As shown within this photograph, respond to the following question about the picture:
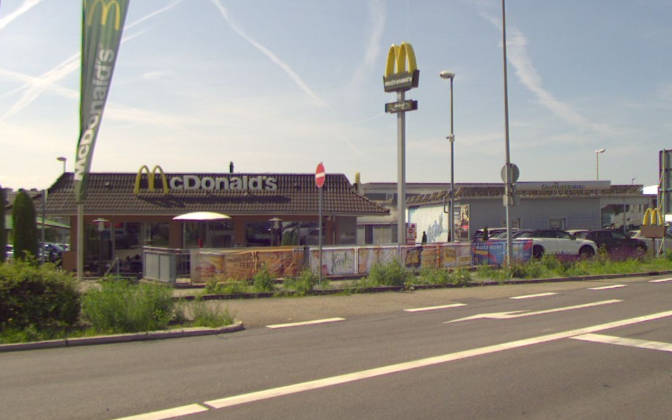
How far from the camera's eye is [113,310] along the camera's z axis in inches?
372

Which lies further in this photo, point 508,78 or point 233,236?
point 233,236

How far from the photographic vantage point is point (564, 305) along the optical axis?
38.8 feet

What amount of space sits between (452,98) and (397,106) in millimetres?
17940

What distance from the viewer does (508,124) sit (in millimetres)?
18378

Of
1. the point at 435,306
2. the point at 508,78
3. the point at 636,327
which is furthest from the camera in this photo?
the point at 508,78

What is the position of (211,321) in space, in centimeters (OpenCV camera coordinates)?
(-185, 161, 972)

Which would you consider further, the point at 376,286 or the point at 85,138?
the point at 85,138

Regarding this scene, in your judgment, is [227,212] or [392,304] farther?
[227,212]

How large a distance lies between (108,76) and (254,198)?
9.36m

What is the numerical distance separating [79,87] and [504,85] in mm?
13238

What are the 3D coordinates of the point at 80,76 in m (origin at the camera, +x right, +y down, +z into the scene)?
(-8.13, -4.11, 20.91)

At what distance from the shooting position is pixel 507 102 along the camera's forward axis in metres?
18.4

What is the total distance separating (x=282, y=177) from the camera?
2972cm

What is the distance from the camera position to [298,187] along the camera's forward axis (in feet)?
96.7

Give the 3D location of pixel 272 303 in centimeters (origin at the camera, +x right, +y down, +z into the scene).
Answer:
(-131, 187, 1336)

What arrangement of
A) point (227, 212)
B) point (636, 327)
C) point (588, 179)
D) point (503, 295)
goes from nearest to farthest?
point (636, 327) < point (503, 295) < point (227, 212) < point (588, 179)

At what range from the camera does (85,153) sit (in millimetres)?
20093

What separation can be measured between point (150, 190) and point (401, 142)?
805 inches

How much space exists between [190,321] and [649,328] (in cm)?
665

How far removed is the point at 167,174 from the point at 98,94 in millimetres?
8940

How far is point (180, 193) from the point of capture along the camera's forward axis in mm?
28970

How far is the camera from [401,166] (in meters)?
44.3
